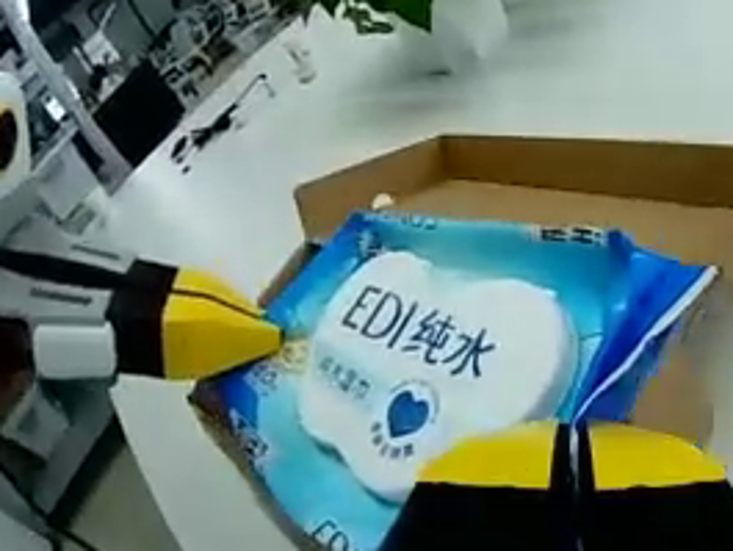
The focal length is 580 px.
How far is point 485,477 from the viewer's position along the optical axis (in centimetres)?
9.5

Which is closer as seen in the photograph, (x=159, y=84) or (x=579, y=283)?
(x=579, y=283)

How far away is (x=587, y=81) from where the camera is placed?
52.0 centimetres

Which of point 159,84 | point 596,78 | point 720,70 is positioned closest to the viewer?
point 720,70

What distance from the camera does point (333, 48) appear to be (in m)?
1.20

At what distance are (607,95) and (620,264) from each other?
42.1 centimetres

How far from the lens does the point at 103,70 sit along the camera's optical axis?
5966 millimetres

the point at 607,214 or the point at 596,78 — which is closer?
the point at 607,214

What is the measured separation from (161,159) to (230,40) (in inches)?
185.88

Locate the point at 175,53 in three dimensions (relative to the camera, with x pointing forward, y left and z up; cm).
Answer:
(569.9, 217.0, 216.0)

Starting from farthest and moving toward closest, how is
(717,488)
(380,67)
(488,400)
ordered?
(380,67) > (488,400) > (717,488)

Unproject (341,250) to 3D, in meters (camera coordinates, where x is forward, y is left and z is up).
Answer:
(0.237, 0.010, 0.010)

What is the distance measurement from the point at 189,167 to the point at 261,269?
2.196 ft

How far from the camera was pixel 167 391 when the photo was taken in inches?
24.84

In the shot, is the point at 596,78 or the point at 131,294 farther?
the point at 596,78

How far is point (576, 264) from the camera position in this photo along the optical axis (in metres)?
0.15

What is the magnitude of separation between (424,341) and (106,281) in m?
0.14

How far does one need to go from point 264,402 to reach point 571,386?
119mm

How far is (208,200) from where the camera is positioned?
97.5 cm

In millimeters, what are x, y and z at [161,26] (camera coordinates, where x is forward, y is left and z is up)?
(6061, 2557, 2629)

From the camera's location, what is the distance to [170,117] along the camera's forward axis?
2754 millimetres

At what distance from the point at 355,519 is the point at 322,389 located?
0.05 meters

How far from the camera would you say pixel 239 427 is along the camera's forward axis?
21.1 centimetres
